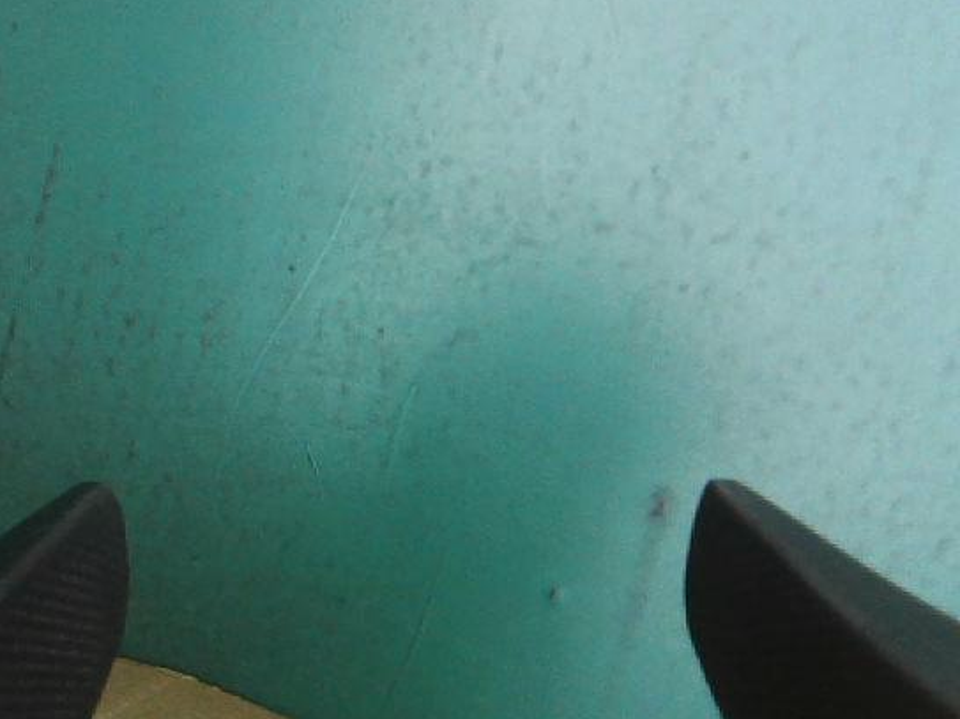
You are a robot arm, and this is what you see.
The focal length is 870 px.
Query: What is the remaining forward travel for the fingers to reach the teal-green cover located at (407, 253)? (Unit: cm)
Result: 13.1
